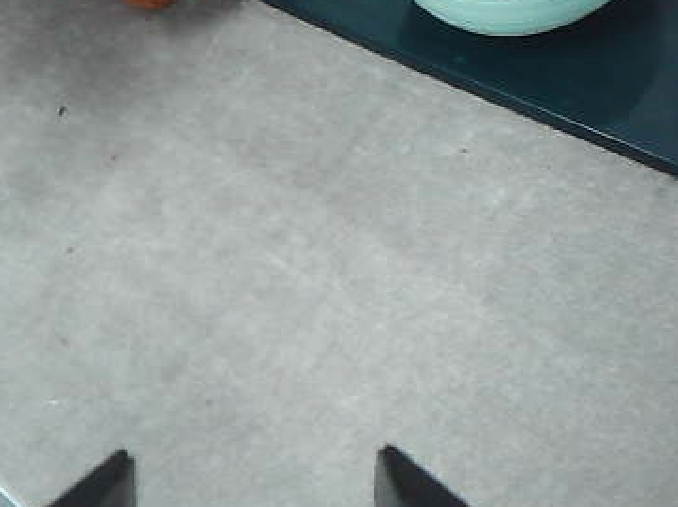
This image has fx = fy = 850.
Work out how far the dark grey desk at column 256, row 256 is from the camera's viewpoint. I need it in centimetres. about 36.0 cm
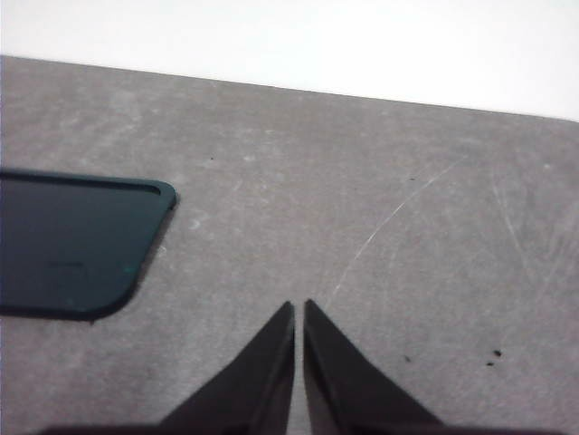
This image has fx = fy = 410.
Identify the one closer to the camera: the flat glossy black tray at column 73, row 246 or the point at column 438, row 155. the flat glossy black tray at column 73, row 246
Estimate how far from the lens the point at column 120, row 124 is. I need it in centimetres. about 49.4 cm
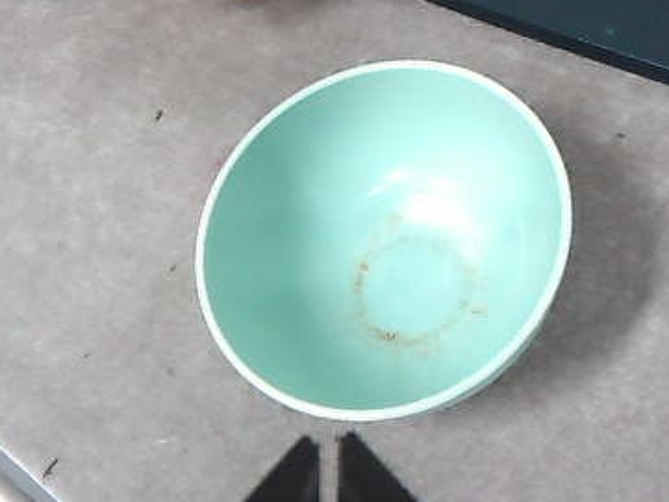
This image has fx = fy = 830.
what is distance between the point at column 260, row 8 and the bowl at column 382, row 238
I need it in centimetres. about 13.4 cm
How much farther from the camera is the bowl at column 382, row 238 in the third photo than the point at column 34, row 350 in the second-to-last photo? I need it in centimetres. 8.5 cm
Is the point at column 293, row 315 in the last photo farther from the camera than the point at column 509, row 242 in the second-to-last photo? no
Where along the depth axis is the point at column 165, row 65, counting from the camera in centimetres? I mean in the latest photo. about 38.8 cm
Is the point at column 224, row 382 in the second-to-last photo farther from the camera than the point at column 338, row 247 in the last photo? no
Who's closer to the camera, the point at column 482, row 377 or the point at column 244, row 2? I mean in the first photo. the point at column 482, row 377
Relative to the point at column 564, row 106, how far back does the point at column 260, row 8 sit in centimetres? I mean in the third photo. about 6.7 cm
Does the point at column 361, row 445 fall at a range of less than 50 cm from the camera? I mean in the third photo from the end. yes
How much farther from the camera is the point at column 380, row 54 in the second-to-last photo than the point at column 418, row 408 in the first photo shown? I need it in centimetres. 33.0 cm
